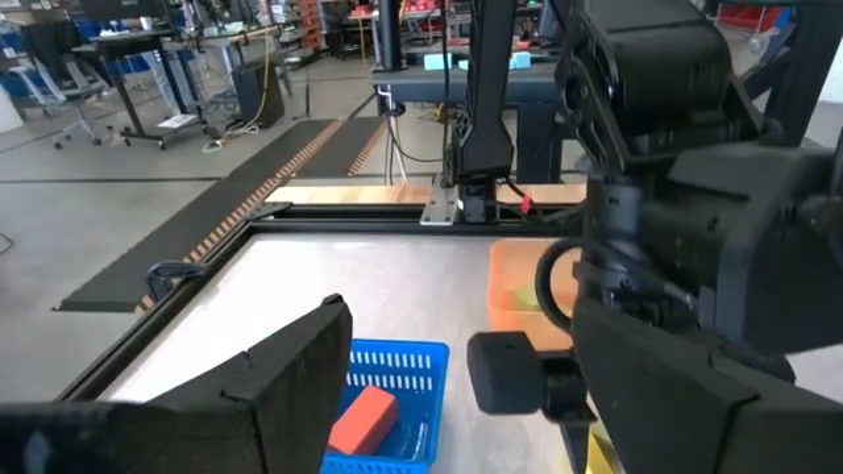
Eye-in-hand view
how far is the red block at 364,425 away from the gripper tips
Roughly is fine.
10 inches
